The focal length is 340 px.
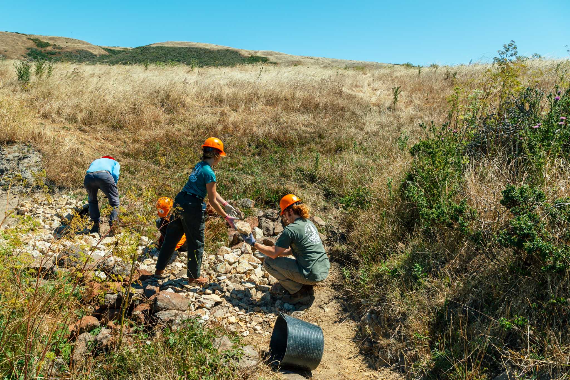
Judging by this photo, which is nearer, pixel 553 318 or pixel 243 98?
pixel 553 318

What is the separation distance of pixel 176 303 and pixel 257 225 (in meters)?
2.41

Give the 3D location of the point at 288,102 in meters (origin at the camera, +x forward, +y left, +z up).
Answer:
(10.18, -0.11, 2.65)

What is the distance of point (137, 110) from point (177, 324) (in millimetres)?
7600

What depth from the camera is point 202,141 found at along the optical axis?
814cm

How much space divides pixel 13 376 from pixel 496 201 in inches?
172

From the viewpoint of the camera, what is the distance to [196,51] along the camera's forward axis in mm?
37688

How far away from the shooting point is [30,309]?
233 cm

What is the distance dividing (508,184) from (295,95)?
7797 millimetres

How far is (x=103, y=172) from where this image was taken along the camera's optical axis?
15.9 ft

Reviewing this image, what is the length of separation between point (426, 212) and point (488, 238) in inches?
28.1

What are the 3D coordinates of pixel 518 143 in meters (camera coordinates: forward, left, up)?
(4.34, -3.00, 0.59)

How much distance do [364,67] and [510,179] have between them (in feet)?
62.9

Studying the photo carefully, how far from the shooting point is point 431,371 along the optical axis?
2.77 metres

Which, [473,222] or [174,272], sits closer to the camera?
[473,222]

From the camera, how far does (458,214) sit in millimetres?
3604

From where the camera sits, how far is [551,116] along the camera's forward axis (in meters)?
3.95

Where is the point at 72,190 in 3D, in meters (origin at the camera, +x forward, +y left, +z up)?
(6.39, 4.03, 0.00)

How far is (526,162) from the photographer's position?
3.96m

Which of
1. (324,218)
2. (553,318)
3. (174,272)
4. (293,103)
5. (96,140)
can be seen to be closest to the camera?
(553,318)

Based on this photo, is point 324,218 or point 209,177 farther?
point 324,218

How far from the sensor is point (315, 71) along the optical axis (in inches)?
567

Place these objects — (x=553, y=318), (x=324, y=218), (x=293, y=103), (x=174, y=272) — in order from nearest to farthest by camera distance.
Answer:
(x=553, y=318) → (x=174, y=272) → (x=324, y=218) → (x=293, y=103)
